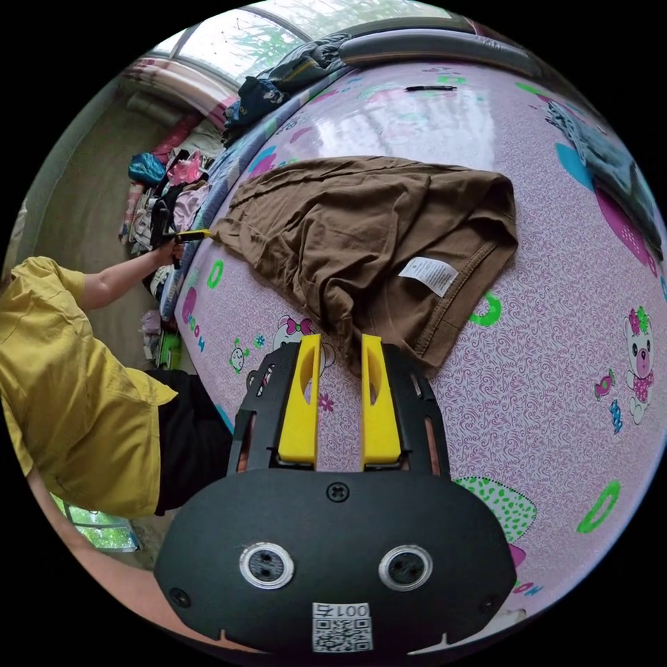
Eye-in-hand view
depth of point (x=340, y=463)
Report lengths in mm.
213 millimeters
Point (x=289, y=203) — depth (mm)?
334 millimeters
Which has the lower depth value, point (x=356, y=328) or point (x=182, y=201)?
point (x=356, y=328)
